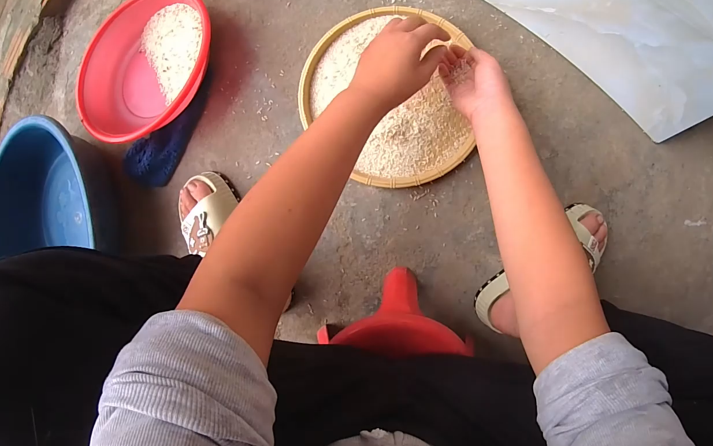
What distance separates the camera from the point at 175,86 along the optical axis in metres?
0.50

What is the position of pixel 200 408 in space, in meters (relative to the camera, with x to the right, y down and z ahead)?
(-0.081, 0.088, 0.147)

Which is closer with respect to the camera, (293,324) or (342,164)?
(342,164)

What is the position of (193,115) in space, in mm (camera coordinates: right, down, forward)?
(-271, -178, 524)

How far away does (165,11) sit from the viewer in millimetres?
466

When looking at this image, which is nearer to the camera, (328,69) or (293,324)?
(328,69)

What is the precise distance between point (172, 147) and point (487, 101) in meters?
0.47

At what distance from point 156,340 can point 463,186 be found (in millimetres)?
455

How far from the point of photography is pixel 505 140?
33.2 centimetres

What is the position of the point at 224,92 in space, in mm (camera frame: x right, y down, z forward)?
(-216, -211, 522)

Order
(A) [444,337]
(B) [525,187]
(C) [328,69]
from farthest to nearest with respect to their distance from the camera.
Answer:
(C) [328,69], (A) [444,337], (B) [525,187]

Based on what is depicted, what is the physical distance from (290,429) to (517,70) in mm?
549

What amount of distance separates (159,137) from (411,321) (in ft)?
1.59

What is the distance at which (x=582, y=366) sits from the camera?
19.7cm

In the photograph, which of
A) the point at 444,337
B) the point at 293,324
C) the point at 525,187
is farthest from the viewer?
the point at 293,324

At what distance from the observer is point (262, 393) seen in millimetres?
191

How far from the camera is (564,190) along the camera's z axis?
495 millimetres

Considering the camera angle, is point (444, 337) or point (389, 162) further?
point (389, 162)

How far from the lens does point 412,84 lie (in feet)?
1.16

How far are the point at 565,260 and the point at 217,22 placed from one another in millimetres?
607

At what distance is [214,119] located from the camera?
1.741 ft

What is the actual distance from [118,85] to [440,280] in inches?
26.31

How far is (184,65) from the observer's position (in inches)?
18.86
